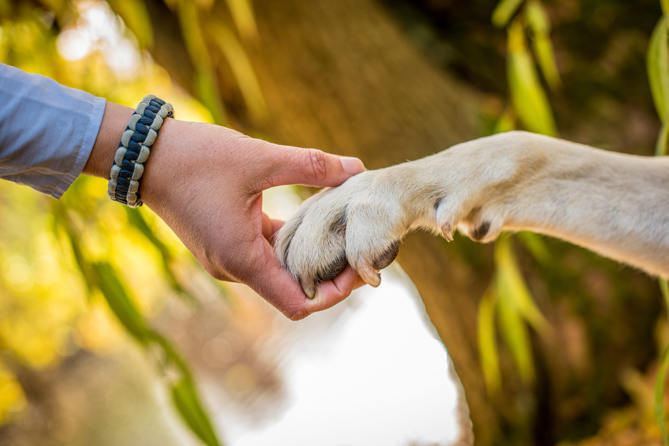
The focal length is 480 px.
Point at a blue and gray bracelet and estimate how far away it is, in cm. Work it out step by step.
Pixel: (136, 149)
Edge pixels: (117, 201), (155, 97)
Apparent size = √((155 - 117)² + (201 - 97)²) = 111 px
True size ≈ 6.8 cm
Distance from the camera = focal length × true size / apparent size = 480 × 6.8 / 111 = 29.4 cm
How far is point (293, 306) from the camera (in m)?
0.307
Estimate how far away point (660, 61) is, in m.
0.360
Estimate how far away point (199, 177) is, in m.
0.296
